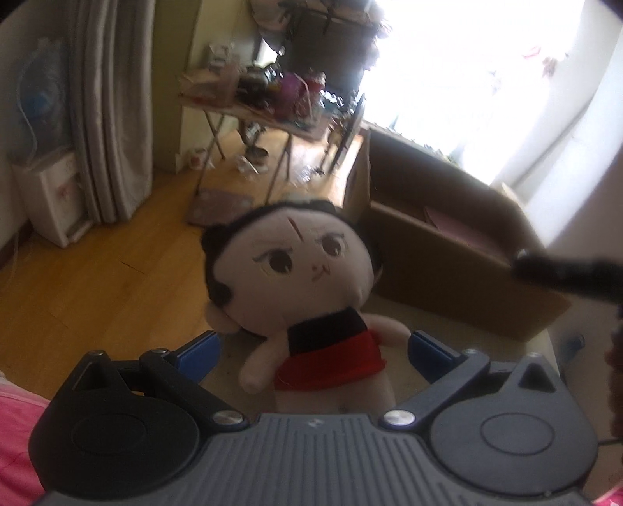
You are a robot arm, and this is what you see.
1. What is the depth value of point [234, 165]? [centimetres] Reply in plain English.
In this image, the depth of point [234, 165] is roughly 158 cm.
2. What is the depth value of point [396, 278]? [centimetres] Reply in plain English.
In this image, the depth of point [396, 278] is roughly 34 cm.
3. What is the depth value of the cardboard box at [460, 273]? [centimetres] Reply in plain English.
In this image, the depth of the cardboard box at [460, 273] is roughly 32 cm.
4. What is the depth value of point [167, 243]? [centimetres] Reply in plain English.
In this image, the depth of point [167, 243] is roughly 111 cm.
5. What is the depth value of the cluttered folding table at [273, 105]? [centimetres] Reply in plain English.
In this image, the depth of the cluttered folding table at [273, 105] is roughly 96 cm.
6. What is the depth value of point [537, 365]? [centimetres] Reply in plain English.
In this image, the depth of point [537, 365] is roughly 7 cm.
